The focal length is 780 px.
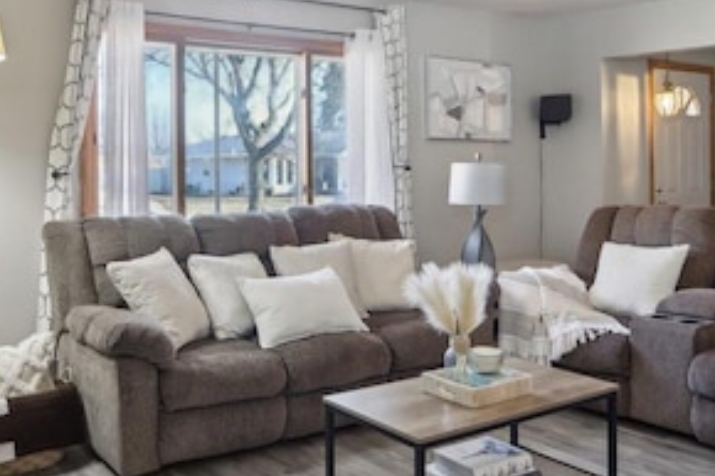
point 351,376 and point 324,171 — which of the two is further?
point 324,171

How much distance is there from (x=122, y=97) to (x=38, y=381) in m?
1.59

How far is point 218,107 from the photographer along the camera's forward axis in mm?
4770

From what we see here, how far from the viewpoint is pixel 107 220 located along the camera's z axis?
147 inches

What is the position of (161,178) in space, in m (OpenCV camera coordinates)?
(-1.19, -0.36, 4.56)

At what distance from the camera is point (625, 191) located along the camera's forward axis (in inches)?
252

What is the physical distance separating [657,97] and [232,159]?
3.72 m

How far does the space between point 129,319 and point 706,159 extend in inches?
223

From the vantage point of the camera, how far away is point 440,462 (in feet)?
9.65

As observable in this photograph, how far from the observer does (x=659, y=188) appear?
6.68m

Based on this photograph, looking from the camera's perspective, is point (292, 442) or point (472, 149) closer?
point (292, 442)

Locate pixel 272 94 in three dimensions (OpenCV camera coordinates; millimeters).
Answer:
(-573, -954, 5045)

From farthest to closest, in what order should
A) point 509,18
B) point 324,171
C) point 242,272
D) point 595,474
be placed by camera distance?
point 509,18
point 324,171
point 242,272
point 595,474

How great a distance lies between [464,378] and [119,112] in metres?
2.42

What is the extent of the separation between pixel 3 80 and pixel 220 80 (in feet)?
4.45

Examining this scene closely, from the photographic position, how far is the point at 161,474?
3.23 metres

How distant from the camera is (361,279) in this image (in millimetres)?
4262

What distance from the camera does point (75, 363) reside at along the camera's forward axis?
11.1 ft

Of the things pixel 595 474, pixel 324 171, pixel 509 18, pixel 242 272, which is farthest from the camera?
pixel 509 18

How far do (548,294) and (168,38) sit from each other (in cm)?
260

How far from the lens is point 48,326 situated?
155 inches

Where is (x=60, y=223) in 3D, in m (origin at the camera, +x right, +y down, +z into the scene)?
(-1.44, -0.07, 3.65)

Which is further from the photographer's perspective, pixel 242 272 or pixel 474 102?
pixel 474 102
